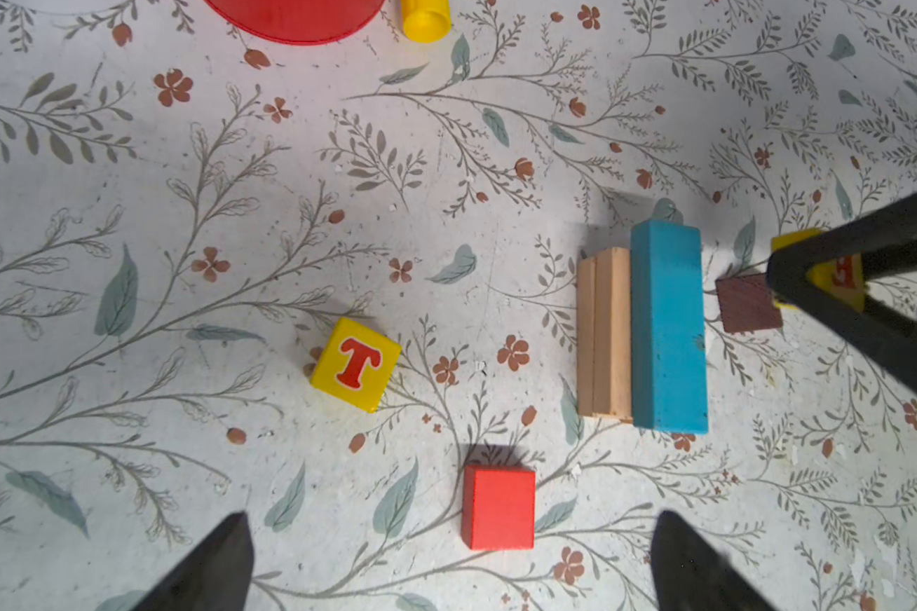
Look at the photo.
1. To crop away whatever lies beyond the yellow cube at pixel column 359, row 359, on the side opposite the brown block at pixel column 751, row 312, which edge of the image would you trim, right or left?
left
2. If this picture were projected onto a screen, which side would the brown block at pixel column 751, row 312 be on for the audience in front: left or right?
right
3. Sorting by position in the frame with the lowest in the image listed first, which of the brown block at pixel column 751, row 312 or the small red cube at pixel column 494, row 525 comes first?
the small red cube
